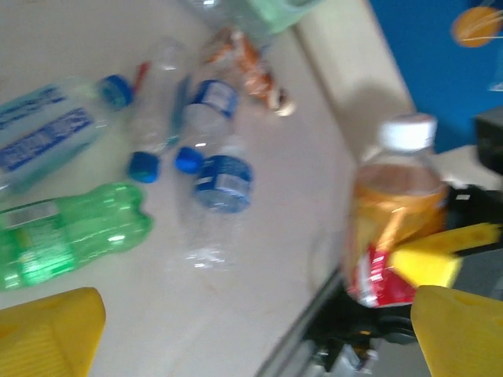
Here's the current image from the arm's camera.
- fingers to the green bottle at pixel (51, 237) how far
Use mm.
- 189 mm
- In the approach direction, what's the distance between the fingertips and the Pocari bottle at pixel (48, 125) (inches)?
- 6.4 in
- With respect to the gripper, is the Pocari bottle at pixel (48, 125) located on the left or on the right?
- left
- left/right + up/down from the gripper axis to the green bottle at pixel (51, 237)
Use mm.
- left: 144 mm, then down: 53 mm
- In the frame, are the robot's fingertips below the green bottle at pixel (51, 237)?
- yes
